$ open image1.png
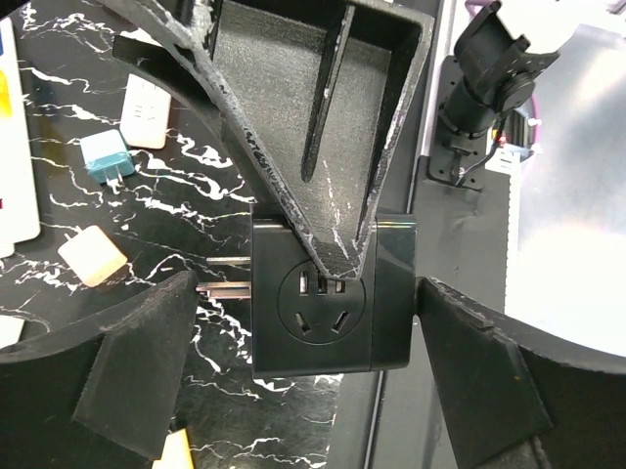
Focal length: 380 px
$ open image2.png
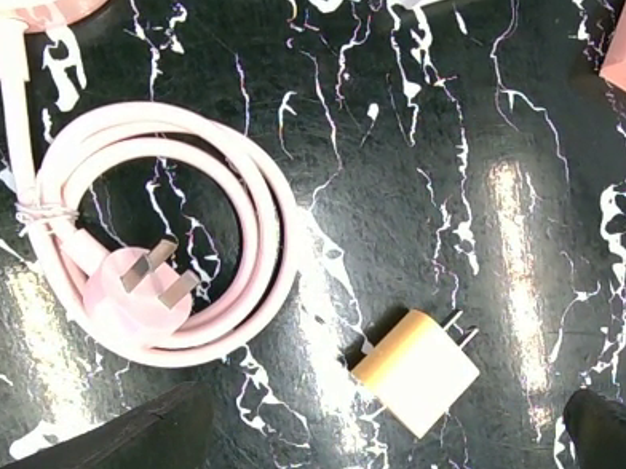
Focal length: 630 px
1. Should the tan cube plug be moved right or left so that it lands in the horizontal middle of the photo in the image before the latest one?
Right.
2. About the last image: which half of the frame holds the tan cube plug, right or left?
Right.
